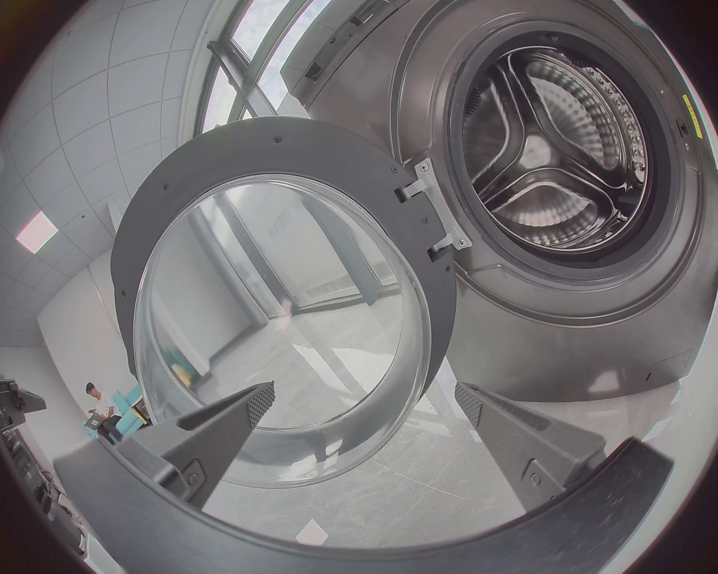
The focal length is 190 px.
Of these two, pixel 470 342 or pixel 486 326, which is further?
pixel 470 342

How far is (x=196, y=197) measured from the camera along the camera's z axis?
0.491 ft

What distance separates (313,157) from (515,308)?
0.332 m

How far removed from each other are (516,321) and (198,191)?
44.3 cm

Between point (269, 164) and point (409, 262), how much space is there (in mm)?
180

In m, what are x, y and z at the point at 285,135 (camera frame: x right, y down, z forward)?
(-0.077, -0.158, 0.165)

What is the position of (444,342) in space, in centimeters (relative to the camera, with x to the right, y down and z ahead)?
(11.1, 7.3, 23.6)

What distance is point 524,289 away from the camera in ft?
0.728

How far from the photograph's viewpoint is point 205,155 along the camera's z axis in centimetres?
14.5

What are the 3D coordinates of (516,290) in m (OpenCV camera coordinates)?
(0.223, 0.006, 0.230)

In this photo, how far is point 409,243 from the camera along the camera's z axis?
20.9 centimetres

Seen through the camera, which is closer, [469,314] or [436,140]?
[436,140]

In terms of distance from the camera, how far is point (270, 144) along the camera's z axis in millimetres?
162

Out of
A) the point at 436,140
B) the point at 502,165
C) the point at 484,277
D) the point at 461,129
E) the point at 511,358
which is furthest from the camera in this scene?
the point at 502,165

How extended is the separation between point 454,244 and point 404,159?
0.134 m

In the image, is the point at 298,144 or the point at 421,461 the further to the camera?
the point at 421,461

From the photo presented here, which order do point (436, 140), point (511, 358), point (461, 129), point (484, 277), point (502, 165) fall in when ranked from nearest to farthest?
point (461, 129), point (436, 140), point (484, 277), point (511, 358), point (502, 165)

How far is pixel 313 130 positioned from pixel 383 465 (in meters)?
0.666

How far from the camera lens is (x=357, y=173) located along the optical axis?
18.8 cm

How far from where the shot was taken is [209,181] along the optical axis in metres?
0.152

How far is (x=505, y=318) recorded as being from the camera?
0.258 metres

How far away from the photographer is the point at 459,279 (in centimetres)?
27.4

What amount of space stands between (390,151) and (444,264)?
169mm
